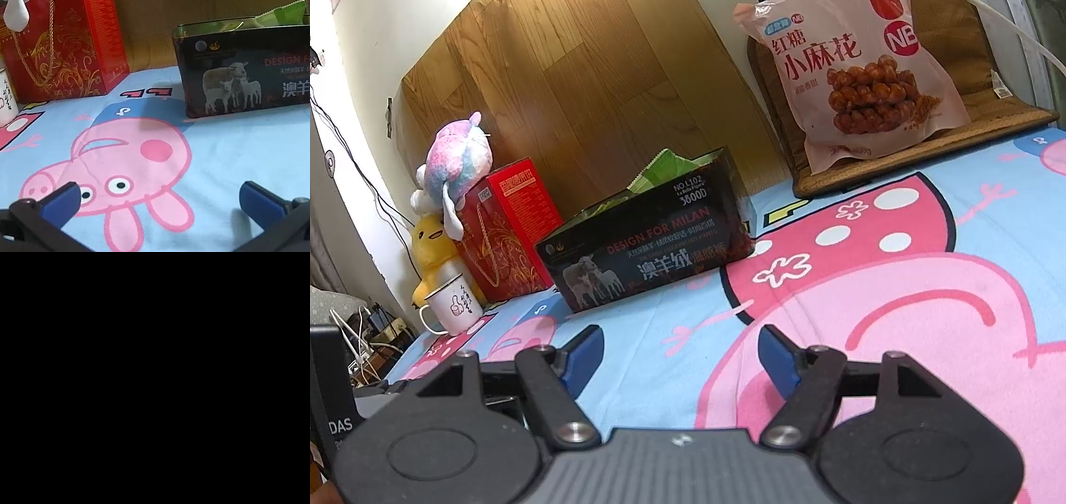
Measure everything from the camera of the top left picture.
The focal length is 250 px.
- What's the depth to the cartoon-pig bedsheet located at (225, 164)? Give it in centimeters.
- 19.5 cm
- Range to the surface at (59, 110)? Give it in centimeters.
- 37.8 cm
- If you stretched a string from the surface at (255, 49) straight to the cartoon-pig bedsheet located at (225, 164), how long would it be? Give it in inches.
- 4.6 in
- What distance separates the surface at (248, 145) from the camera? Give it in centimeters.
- 20.9 cm
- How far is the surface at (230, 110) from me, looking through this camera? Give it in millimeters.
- 260 mm
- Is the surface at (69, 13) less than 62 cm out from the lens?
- Yes
